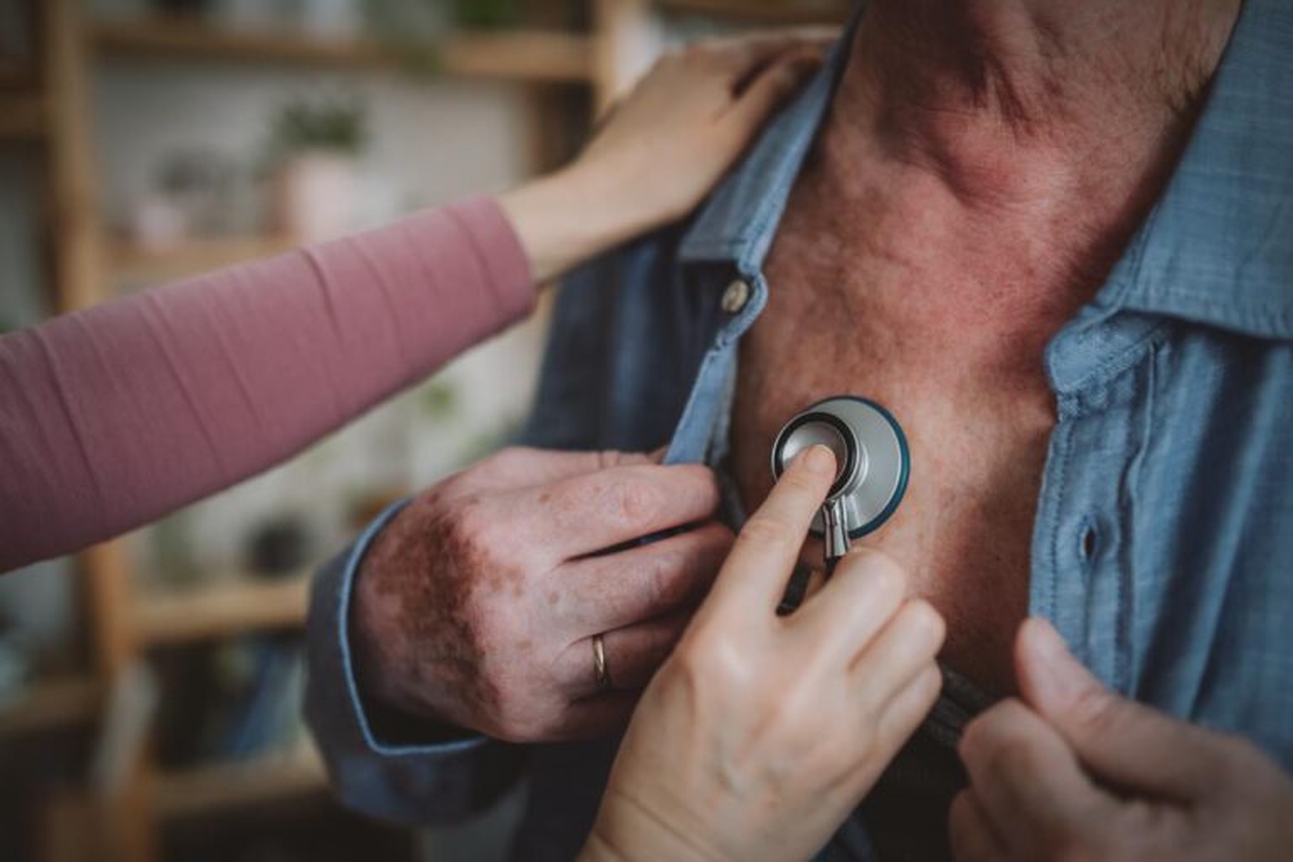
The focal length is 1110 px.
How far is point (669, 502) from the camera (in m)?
0.403
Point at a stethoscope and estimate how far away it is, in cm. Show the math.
Position in the image: (854, 470)
Opposite edges: (840, 396), (859, 537)
Size in the image = √((859 − 840)² + (537 − 396)²) = 142 px
Real size ≈ 5.1 cm
Depth = focal length × real size / size in the image = 1110 × 5.1 / 142 = 39.9 cm
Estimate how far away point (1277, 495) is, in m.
0.344
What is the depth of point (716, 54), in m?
0.510
